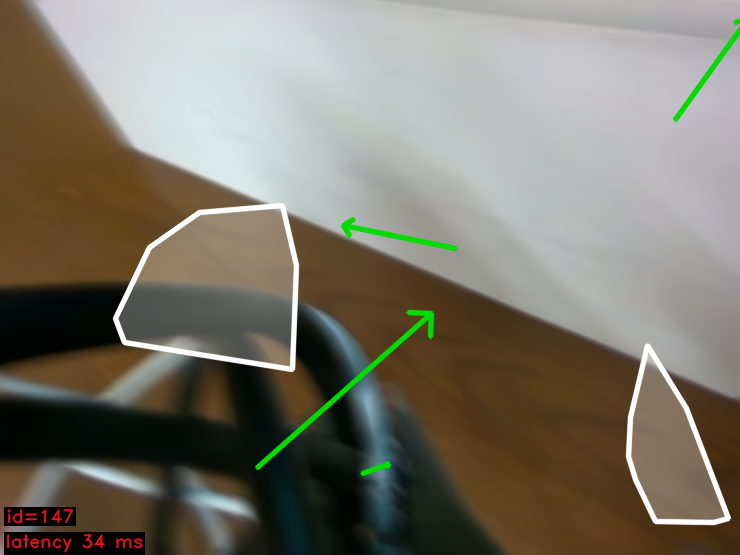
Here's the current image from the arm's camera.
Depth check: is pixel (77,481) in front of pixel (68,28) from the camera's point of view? yes
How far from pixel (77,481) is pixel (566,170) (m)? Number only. 0.629
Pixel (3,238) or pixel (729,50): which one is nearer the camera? pixel (729,50)
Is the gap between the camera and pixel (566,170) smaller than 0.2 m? no
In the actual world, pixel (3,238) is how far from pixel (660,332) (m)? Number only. 1.034
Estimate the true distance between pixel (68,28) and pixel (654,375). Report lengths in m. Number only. 0.956
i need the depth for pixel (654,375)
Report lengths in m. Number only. 0.535
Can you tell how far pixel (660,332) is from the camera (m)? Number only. 0.495
